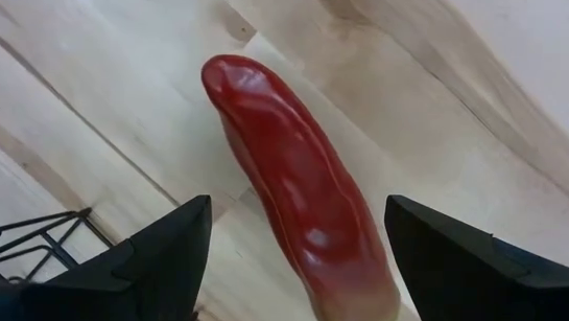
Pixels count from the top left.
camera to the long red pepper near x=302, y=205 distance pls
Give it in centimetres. 12.3 cm
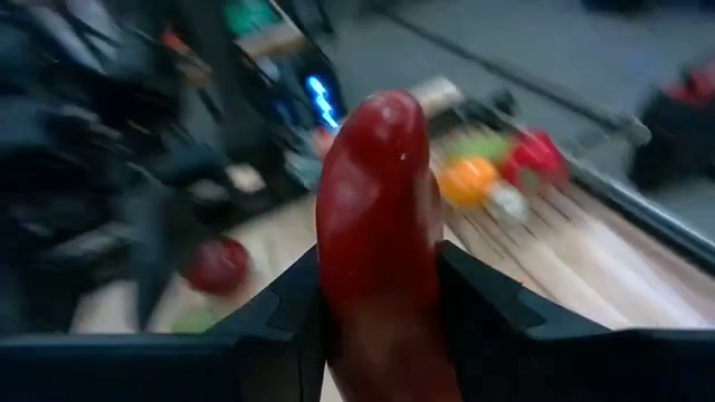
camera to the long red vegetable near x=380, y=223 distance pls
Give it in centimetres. 7.4 cm
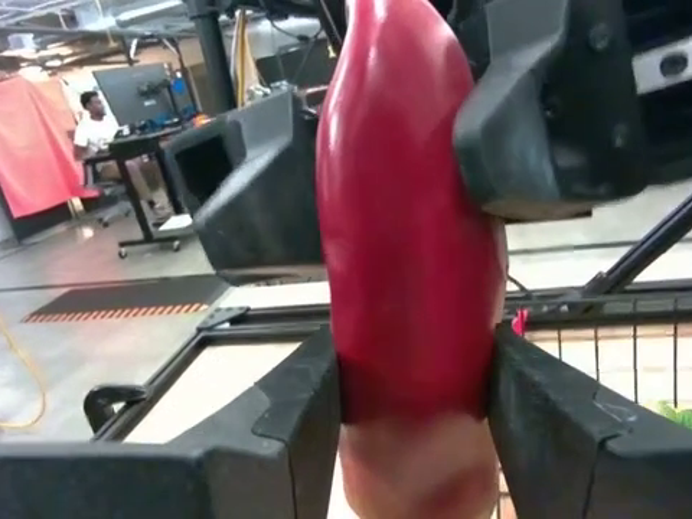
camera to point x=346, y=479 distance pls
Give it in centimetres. 10.3 cm
